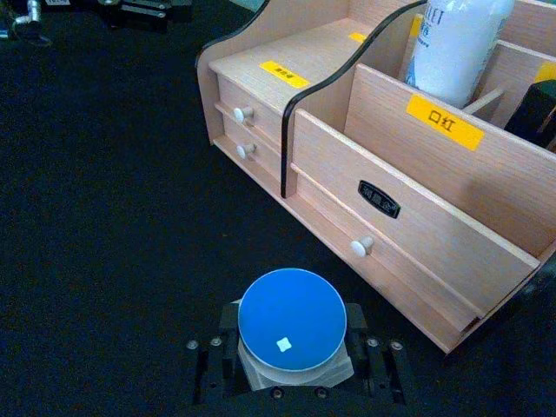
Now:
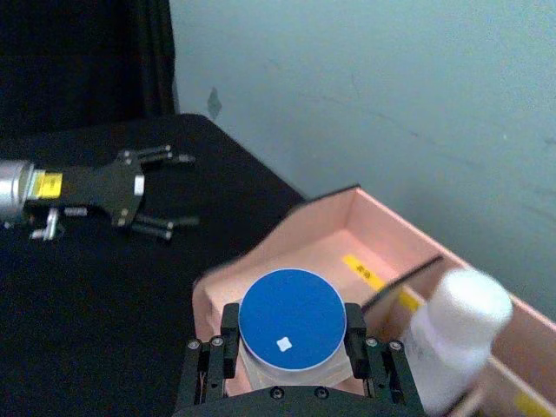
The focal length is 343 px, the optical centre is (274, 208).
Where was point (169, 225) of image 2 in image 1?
[161, 6]
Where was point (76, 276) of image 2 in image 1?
[78, 112]
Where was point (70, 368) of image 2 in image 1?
[90, 173]
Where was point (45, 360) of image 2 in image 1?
[64, 170]
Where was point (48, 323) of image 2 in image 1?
[59, 146]
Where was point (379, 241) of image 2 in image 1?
[384, 11]
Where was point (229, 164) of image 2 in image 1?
[216, 16]
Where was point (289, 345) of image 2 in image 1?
moved
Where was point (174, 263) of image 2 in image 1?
[174, 93]
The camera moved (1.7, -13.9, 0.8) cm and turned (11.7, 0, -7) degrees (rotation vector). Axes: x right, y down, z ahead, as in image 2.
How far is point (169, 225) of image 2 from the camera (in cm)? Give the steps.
Match in image 1: (161, 6)
Lens distortion: small
With the camera's turn undone = (161, 6) rotated by (-11.7, 0, 7) degrees = (191, 80)
Disparity in y = 80 - 225 = -145 px
Pixels from centre = 80 - 208 = -128 px
Depth = (focal length * move down - pixels from centre * move ahead) / disparity = (343 * (-13.9) - (-128) * 0.8) / (-145) = (-4767.7 - (-102.4)) / (-145) = -4665.3 / (-145) = 32.2 cm
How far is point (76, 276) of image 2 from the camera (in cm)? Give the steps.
Match in image 1: (78, 112)
Lens distortion: small
With the camera's turn undone = (78, 112) rotated by (-11.7, 0, 7) degrees = (95, 162)
Disparity in y = 162 - 276 = -114 px
Pixels from centre = 162 - 208 = -46 px
Depth = (focal length * move down - pixels from centre * move ahead) / disparity = (343 * (-13.9) - (-46) * 0.8) / (-114) = (-4767.7 - (-36.8)) / (-114) = -4730.9 / (-114) = 41.5 cm
